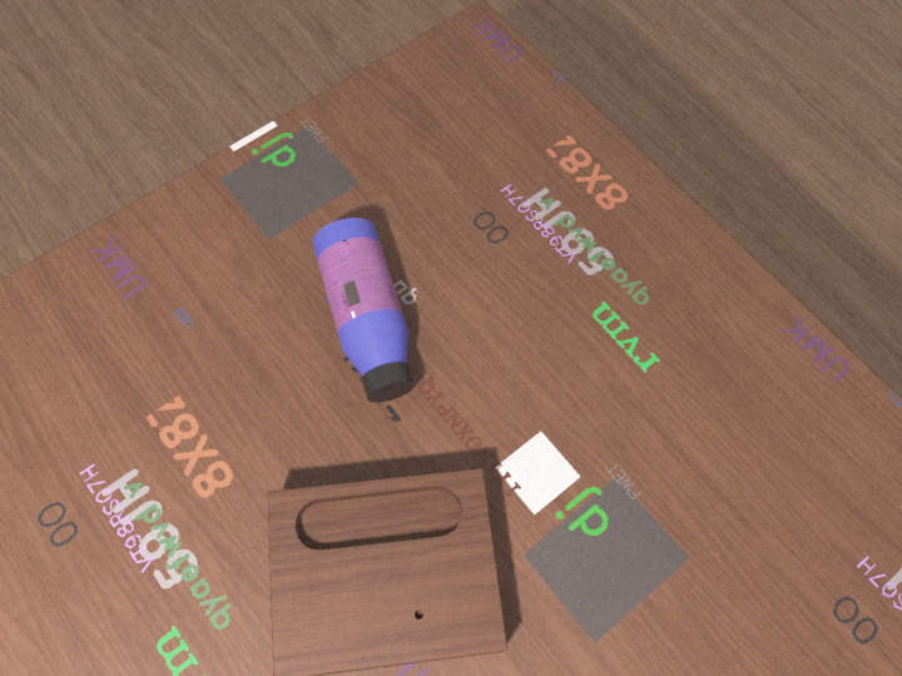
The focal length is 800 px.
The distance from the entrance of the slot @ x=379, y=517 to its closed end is 1.0 cm.
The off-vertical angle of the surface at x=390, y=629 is 90 degrees.
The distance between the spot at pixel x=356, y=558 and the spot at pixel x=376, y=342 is 12.6 cm.
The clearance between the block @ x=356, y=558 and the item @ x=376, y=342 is 5.3 cm.
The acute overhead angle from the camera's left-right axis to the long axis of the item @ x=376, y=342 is 73 degrees.
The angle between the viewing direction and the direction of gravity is 23 degrees.
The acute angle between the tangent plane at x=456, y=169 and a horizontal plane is 0 degrees.
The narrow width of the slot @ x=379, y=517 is 2.8 cm.
